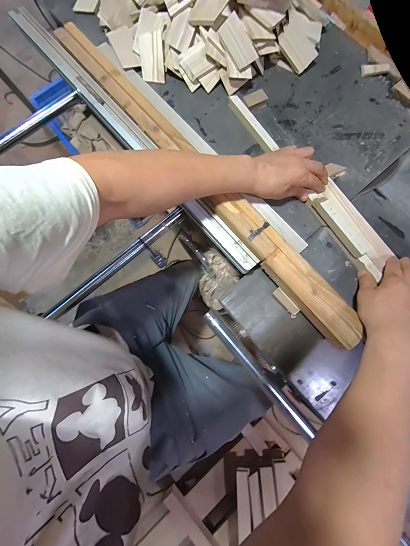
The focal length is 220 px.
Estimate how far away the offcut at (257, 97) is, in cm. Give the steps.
Endpoints: (244, 102), (266, 94)
Physical size: about 5.2 cm
Apparent size = sqrt((266 - 244)^2 + (102 - 94)^2) = 23 px
Distance from the camera = focal length * physical size / apparent size = 220 * 5.2 / 23 = 49.7 cm
